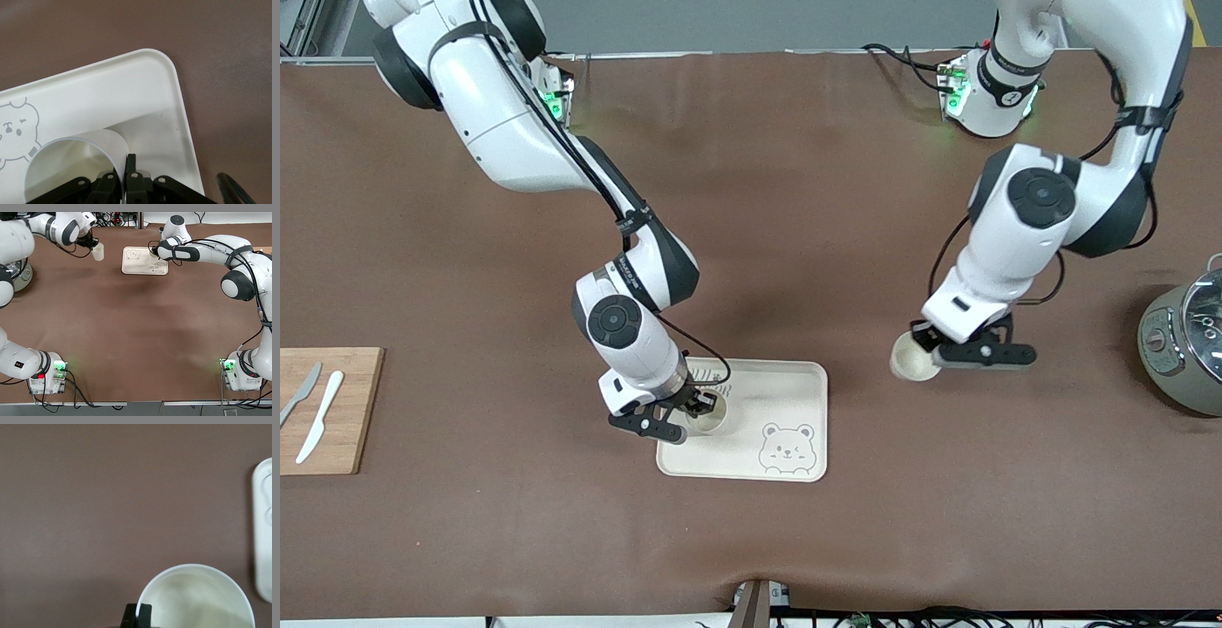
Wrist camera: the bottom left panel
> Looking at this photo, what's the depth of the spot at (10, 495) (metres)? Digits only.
0.377
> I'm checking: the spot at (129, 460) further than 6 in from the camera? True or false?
true
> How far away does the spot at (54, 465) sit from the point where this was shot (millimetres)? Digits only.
378
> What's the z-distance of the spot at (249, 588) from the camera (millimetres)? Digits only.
337
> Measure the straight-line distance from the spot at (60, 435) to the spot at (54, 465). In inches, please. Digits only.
1.9
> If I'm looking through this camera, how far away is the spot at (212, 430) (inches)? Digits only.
14.5
